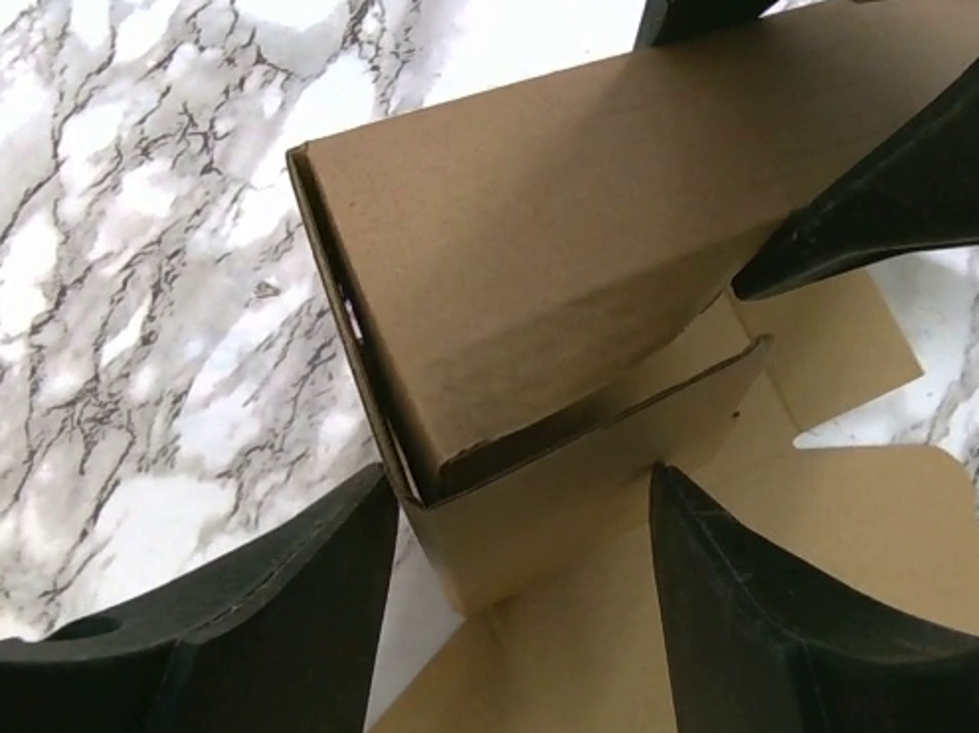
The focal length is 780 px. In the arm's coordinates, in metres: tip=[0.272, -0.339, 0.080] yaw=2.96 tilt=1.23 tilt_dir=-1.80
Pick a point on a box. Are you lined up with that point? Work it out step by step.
Box: at (531, 244)
Spot straight below the gripper: (521, 484)
Offset right in the image ≈ -0.004 m
Offset up in the image ≈ 0.026 m
Image right, in the arm's axes = (cos(yaw), sin(yaw)) = (cos(2.96), sin(2.96)) = (-0.984, 0.181)
Image up, in the arm's axes = (-sin(yaw), cos(yaw)) = (-0.181, -0.984)
Move = offset right × image right + offset up × image up = -0.004 × (-0.984, 0.181) + 0.026 × (-0.181, -0.984) = (-0.001, -0.026) m
New position = tip + move = (0.272, -0.339) + (-0.001, -0.026) = (0.271, -0.365) m
Distance to move = √((-0.001)² + (-0.026)²) = 0.026 m
Lined up (within 0.02 m)? 0.026 ≥ 0.02, so no
